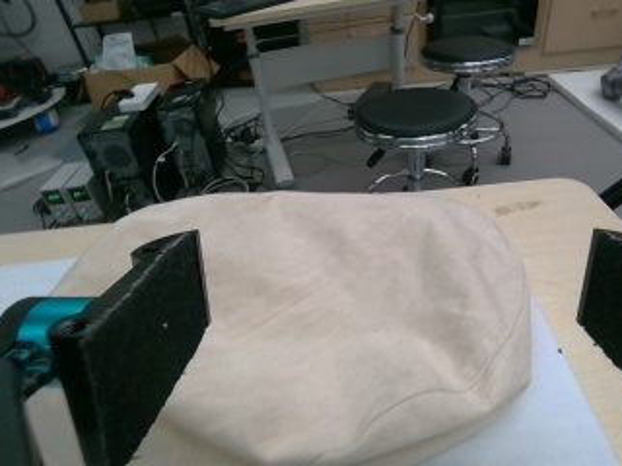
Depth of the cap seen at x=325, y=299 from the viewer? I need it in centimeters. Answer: 23.0 centimeters
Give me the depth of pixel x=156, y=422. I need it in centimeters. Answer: 15.9 centimeters
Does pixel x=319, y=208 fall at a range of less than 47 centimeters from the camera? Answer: Yes
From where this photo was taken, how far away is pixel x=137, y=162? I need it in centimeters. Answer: 147.2 centimeters
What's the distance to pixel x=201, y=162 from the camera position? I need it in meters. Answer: 1.694 meters
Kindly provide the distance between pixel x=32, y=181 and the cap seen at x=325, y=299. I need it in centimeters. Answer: 228.2 centimeters
